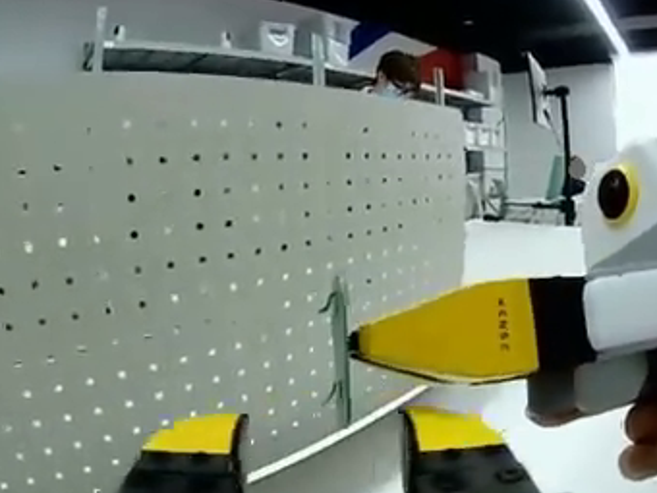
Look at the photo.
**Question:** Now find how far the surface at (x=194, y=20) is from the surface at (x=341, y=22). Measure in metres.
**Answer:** Just about 1.19 m.

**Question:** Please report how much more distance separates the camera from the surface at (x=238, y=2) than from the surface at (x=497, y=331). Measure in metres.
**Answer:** About 2.68 m further away.

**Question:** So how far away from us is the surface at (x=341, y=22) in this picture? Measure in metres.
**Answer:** 2.99 m or so.

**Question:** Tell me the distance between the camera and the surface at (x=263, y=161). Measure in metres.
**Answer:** The depth is 0.33 m.

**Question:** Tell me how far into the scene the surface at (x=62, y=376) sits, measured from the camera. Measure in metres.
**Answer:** 0.24 m from the camera.

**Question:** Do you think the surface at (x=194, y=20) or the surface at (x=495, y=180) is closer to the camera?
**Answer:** The nearer one is the surface at (x=194, y=20).

